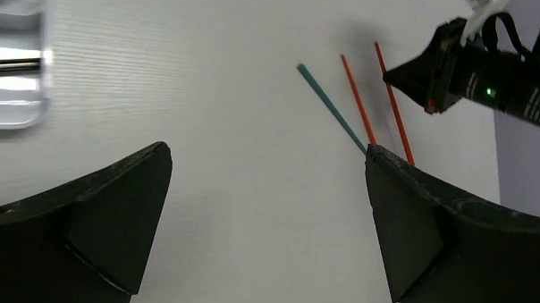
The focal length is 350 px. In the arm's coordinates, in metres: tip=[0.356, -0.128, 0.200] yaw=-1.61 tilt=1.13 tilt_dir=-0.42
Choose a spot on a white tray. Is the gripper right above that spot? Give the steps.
White tray: pixel (24, 40)
Where the gripper would land: (137, 150)
Gap right in the image ≈ -0.085 m
Gap up in the image ≈ 0.078 m
Image right, in the arm's axes = (cos(yaw), sin(yaw)) = (cos(-1.61), sin(-1.61)) = (-0.039, -0.999)
Image up, in the arm's axes = (-sin(yaw), cos(yaw)) = (0.999, -0.039)
Move = gap right · image right + gap up · image up = -0.085 · (-0.039, -0.999) + 0.078 · (0.999, -0.039) = (0.081, 0.082) m
Goal = tip + move = (0.356, -0.128) + (0.081, 0.082) = (0.437, -0.046) m
Length of the move = √(0.081² + 0.082²) = 0.115 m
Lined up (within 0.02 m)? 0.115 ≥ 0.02, so no
